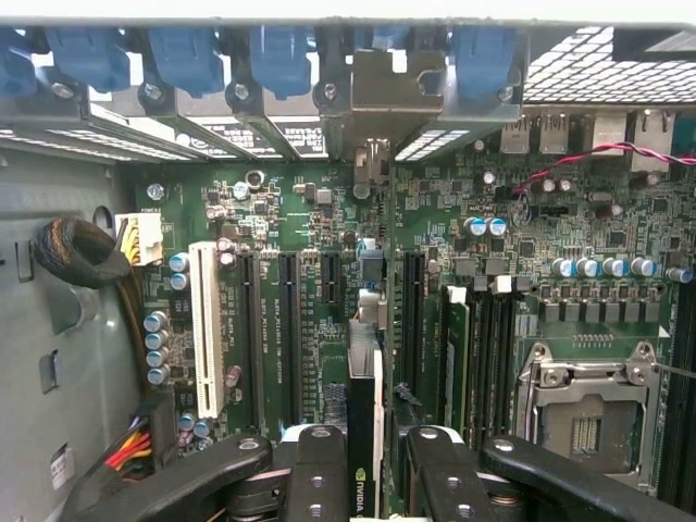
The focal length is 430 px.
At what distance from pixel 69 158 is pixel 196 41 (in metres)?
0.116

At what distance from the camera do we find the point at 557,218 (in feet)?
0.694

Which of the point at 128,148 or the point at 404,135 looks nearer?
the point at 404,135

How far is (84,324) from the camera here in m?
0.179

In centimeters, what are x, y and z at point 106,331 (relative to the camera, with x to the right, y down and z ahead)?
(-11.1, 3.0, 19.5)

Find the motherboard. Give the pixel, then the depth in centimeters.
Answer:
(271, 207), 21.0 centimeters

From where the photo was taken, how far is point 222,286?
21.2 centimetres

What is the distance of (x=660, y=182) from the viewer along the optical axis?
0.207m

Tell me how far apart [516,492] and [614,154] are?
0.153 m

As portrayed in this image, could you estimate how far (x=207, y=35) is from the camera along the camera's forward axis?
83 mm

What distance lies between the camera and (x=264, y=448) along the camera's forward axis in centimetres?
9.7

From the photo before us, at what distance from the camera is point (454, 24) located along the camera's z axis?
0.197 ft

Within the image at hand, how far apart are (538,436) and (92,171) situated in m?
0.253

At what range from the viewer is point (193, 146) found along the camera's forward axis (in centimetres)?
16.5

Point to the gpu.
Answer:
[364,381]

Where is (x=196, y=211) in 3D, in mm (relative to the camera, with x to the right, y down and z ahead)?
(-74, -27, 209)

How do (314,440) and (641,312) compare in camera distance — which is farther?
(641,312)

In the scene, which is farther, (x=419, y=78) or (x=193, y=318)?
(x=193, y=318)

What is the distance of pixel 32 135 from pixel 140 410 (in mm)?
138
